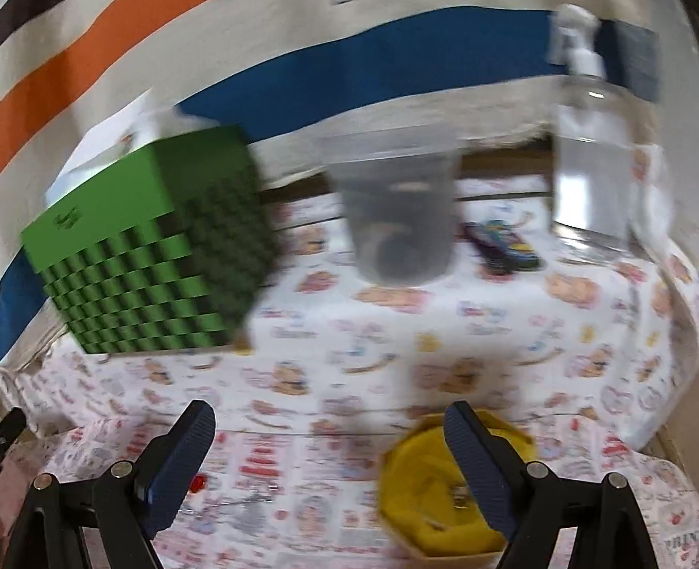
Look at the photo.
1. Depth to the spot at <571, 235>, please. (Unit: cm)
22.8 cm or so.
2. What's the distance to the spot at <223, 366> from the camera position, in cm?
Around 23.4 cm.
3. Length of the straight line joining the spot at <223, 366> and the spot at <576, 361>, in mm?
Just about 293 mm.
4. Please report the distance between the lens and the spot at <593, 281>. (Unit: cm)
Estimated at 17.9 cm.
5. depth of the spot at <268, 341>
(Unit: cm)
Roughly 21.7 cm.
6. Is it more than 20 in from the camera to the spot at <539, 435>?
No.
